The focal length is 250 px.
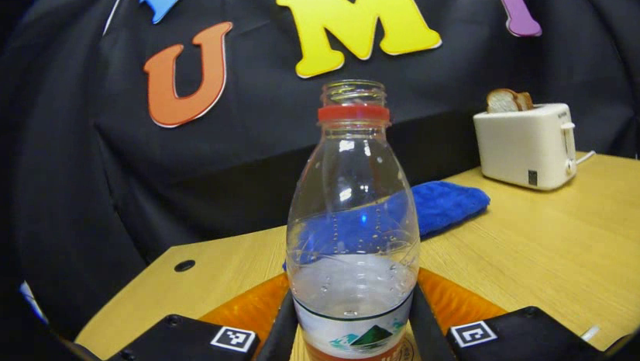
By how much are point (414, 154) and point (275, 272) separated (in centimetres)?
37.8

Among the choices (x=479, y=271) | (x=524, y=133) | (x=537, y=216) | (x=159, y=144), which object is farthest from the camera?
(x=159, y=144)

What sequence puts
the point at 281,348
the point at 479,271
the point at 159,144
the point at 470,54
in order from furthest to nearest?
the point at 159,144
the point at 470,54
the point at 479,271
the point at 281,348

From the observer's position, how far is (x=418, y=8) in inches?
16.09

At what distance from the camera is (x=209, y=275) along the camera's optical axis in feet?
1.187

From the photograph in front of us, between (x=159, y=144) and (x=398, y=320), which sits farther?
(x=159, y=144)

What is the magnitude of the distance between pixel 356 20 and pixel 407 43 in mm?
131

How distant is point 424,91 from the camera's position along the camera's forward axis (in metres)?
0.453

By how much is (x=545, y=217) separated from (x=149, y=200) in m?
0.882

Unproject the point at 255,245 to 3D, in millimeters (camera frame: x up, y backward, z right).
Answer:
(-146, -466, -130)

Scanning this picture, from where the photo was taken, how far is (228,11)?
49.0 cm

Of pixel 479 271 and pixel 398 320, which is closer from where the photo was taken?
pixel 398 320

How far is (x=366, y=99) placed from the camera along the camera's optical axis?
83 mm

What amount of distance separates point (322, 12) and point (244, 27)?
0.660ft

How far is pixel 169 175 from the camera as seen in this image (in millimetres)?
562

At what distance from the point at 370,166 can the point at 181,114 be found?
604 mm

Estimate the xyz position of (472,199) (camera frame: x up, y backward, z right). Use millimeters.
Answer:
(-35, -308, 218)

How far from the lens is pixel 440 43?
423 mm

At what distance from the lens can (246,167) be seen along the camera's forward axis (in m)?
0.536

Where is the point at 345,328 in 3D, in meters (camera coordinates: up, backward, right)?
(-0.067, -0.082, 0.007)

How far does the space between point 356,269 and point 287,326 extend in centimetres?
4.7

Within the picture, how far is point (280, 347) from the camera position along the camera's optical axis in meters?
0.075
